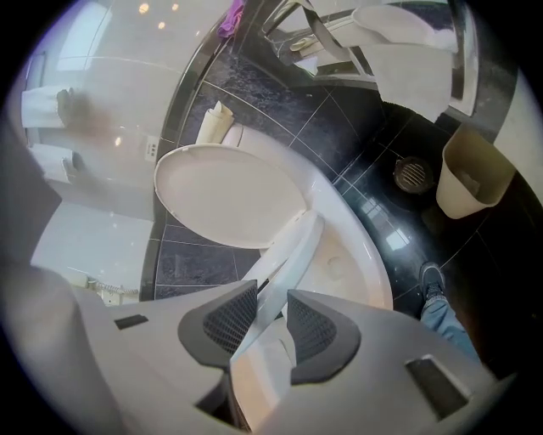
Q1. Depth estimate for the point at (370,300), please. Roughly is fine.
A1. That's 0.22m.

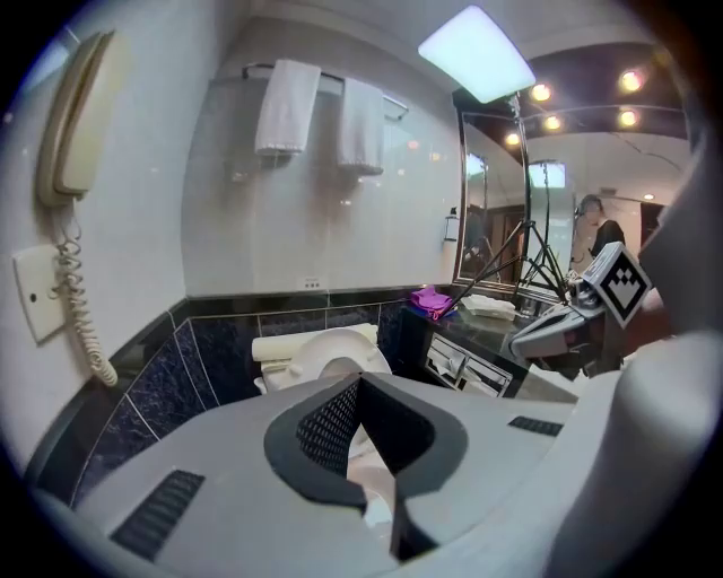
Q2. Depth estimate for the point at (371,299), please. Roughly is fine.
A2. That's 0.67m.

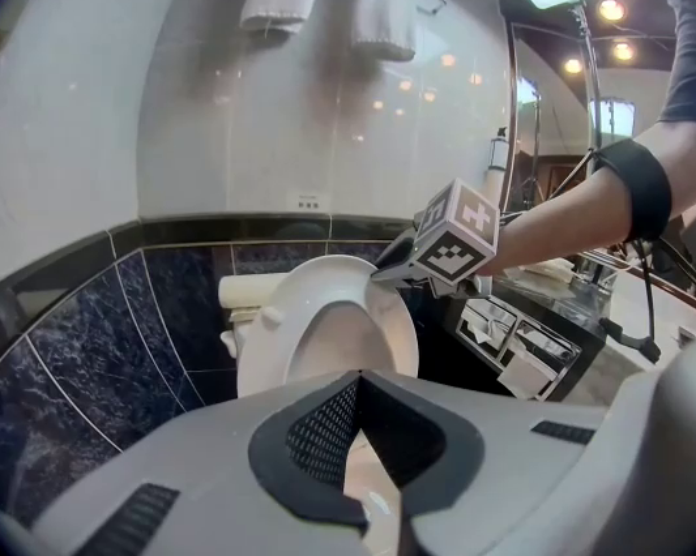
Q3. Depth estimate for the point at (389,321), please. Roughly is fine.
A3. That's 0.36m.

